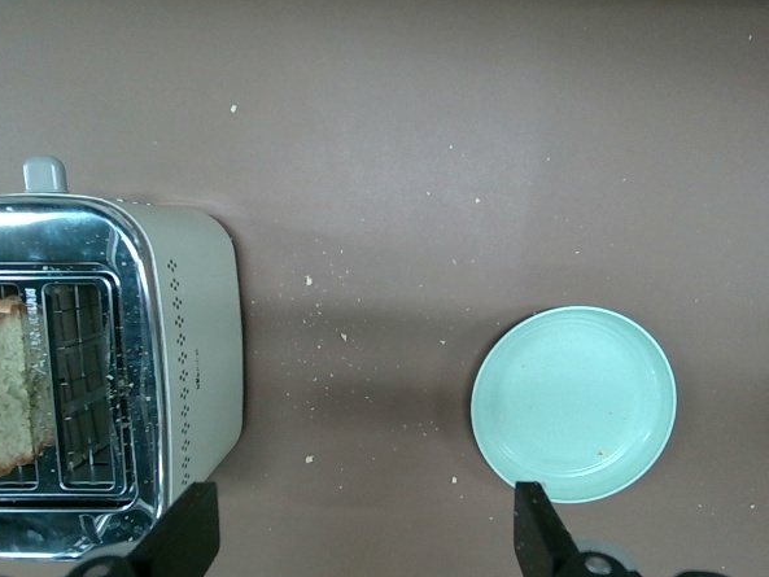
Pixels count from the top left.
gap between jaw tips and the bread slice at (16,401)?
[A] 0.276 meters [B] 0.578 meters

[A]

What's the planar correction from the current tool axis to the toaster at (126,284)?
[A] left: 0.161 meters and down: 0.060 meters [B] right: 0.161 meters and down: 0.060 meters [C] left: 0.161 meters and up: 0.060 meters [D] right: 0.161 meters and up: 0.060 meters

[C]

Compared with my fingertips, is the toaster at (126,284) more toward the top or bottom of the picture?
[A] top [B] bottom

[A]

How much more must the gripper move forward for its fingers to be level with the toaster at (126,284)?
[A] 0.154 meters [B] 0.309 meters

[A]

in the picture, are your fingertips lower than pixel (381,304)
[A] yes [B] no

[A]

